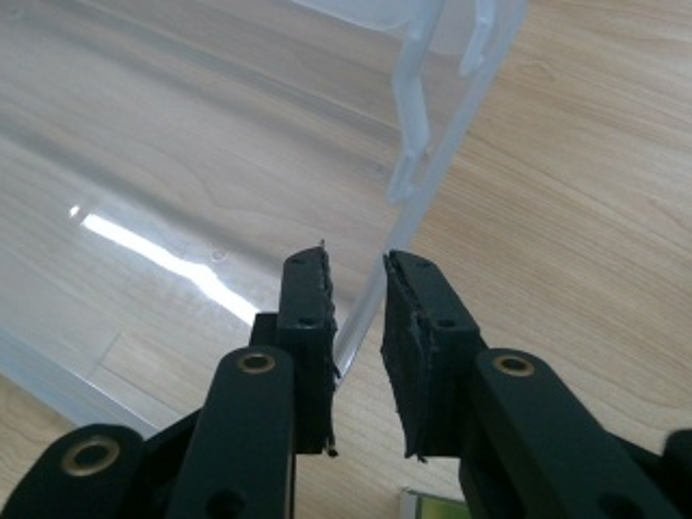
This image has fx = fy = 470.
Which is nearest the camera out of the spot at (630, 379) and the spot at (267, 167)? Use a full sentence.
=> Comparing the spot at (630, 379) with the spot at (267, 167), the nearer to the camera is the spot at (630, 379).
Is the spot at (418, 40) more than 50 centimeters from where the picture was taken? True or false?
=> false
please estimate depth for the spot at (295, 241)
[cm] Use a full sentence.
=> In this image, the depth of the spot at (295, 241) is roughly 22.4 centimeters.
